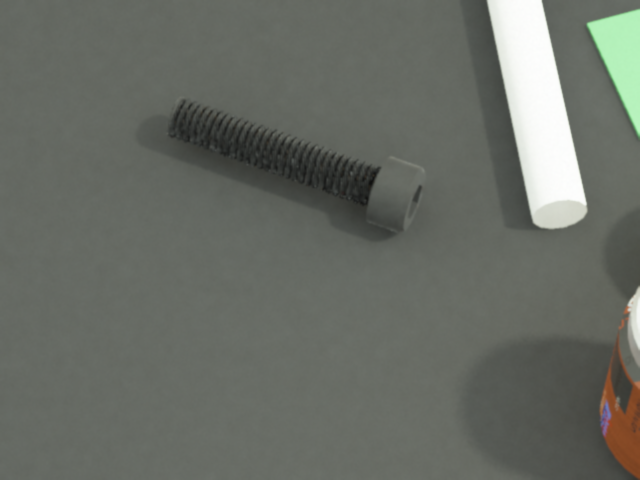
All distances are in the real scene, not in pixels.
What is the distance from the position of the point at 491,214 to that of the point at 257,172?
0.109m

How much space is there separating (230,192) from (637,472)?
22.6 centimetres

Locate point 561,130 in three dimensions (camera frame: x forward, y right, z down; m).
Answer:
(0.996, 0.109, -0.049)

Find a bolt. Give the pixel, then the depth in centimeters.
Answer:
[305, 162], 98.9 centimeters

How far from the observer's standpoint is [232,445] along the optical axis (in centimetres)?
94.3

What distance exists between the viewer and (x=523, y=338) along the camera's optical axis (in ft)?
3.179

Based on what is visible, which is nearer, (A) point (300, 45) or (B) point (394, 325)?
(B) point (394, 325)

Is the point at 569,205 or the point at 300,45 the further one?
the point at 300,45

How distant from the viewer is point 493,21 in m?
1.037

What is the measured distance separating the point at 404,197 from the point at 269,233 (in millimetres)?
67

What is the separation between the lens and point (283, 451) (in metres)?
0.941

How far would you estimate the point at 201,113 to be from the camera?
1.001m

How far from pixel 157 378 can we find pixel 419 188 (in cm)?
14.6

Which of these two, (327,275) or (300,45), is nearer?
(327,275)

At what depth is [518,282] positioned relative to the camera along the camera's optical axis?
0.983 metres

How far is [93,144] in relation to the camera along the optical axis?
102.0cm

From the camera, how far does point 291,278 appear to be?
3.229 feet

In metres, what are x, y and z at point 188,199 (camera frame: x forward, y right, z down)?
(1.005, -0.060, -0.018)
